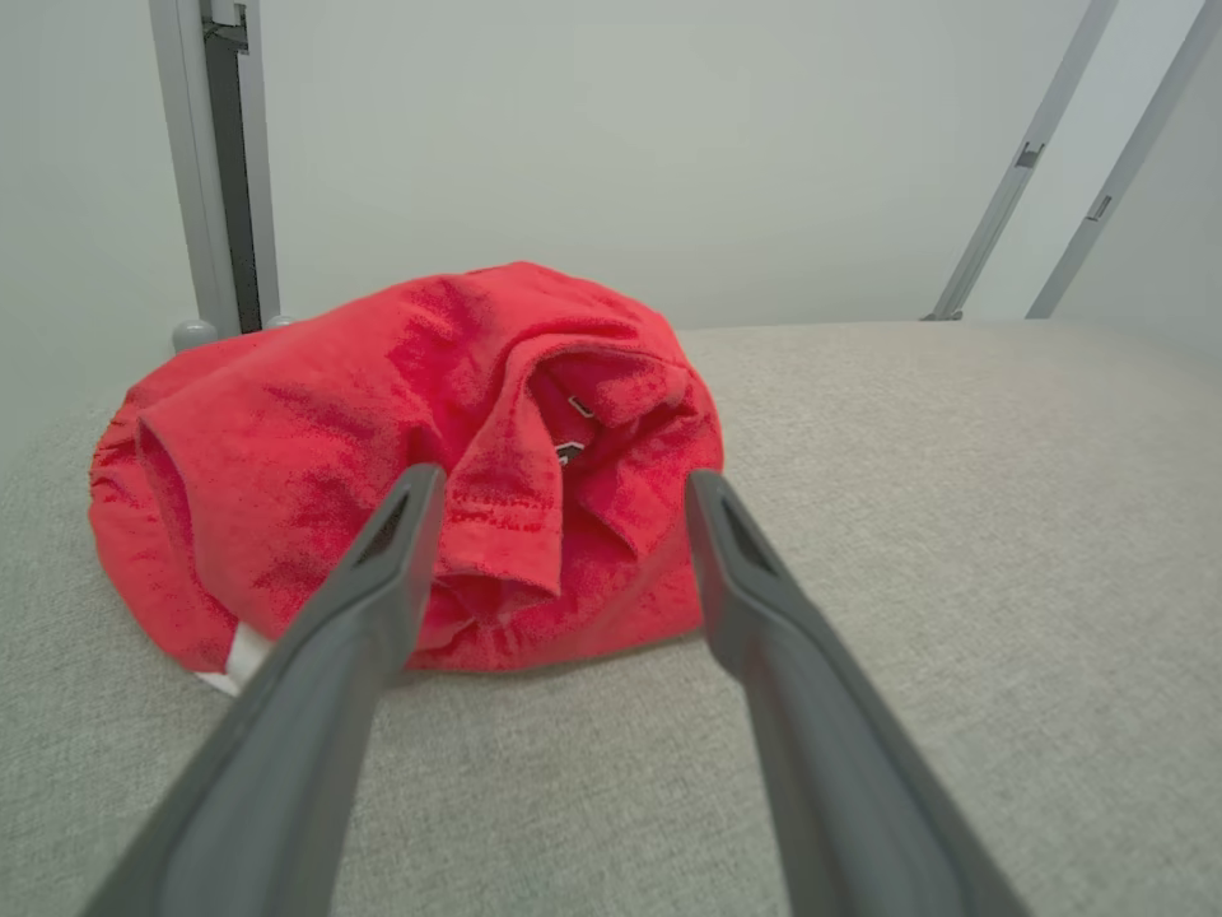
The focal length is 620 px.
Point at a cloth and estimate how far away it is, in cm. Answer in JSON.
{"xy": [503, 373], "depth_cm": 13.9}
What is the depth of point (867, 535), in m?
0.256
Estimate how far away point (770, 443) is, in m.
0.307
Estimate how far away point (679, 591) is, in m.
0.185
